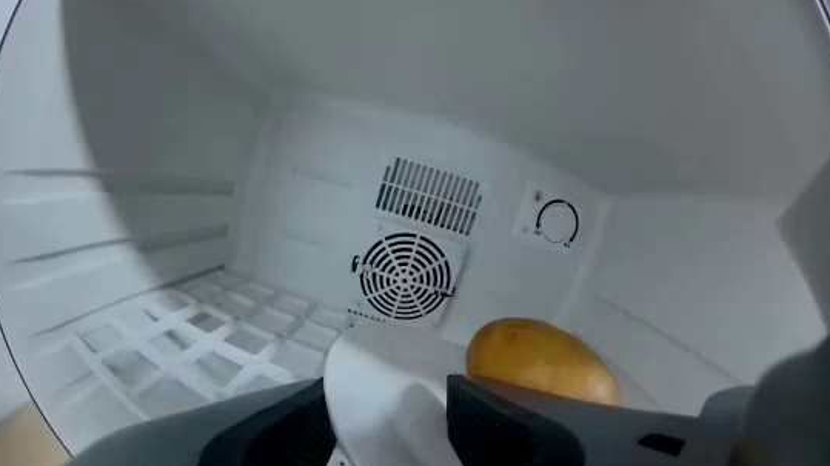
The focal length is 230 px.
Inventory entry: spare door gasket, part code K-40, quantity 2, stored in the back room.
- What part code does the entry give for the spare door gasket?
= K-40
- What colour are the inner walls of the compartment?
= White
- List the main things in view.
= Fan grille, slotted vent, dial, grid shelf, oval fruit-like item, pale smooth object, gripper
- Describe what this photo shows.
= The camera looks into a compartment that seems to be the inside of a fridge or freezer, with a grid shelf on the left and a round fan grille, a slotted vent and a dial on the back wall. In the foreground, the gripper is at a pale, smooth-surfaced object, and a smooth oval item that looks like a fruit or potato is beside it.
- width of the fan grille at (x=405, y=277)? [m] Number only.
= 0.074
